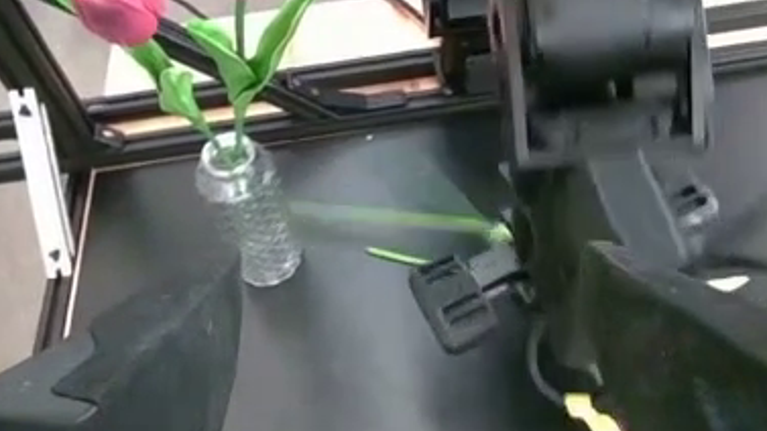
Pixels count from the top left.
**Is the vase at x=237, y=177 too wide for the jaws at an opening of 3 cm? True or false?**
True.

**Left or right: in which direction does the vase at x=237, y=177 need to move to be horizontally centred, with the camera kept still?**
Right.

